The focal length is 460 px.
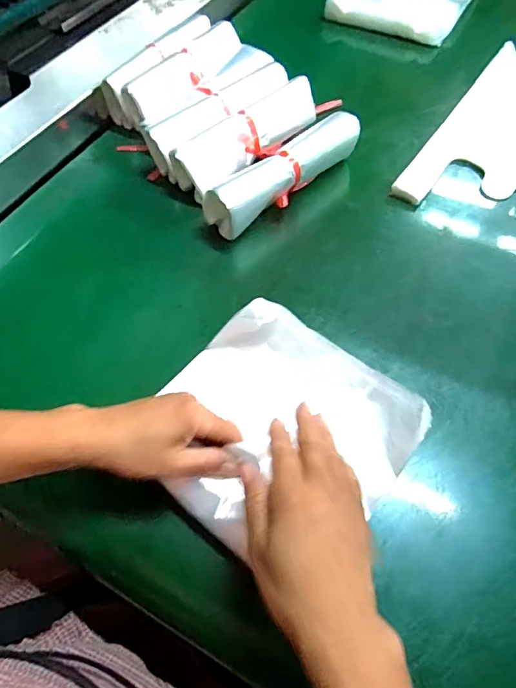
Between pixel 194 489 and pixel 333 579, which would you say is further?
pixel 194 489

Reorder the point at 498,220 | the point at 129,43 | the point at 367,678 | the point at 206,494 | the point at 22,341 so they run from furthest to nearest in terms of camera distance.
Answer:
the point at 129,43 > the point at 498,220 > the point at 22,341 > the point at 206,494 > the point at 367,678

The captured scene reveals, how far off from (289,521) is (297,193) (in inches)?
15.84

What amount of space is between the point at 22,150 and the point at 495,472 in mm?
589

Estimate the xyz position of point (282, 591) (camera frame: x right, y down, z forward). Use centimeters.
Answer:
(1.3, 13.8, 25.6)

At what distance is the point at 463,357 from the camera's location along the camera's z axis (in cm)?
43.7

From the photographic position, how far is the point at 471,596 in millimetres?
336

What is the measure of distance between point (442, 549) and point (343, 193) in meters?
0.392

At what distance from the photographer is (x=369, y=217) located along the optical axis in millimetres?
528

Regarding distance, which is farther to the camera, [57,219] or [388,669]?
[57,219]

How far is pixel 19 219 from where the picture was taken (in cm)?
54.2

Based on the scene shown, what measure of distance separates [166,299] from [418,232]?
29.0cm

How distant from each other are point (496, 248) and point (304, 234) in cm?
21.1

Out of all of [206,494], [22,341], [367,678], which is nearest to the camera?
[367,678]

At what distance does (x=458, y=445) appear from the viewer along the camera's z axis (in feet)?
1.298

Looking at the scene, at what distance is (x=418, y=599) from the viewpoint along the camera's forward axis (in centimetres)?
33.6

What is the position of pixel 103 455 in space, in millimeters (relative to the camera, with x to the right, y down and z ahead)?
(-107, 77, 318)

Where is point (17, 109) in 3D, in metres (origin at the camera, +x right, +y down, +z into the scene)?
(-0.270, -0.262, 0.515)

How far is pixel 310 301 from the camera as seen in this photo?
0.471 metres

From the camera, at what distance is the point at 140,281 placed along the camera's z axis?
500 millimetres

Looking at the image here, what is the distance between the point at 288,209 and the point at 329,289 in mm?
126

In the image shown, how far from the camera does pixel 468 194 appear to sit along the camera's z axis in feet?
1.782

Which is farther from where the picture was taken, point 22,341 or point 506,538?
point 22,341
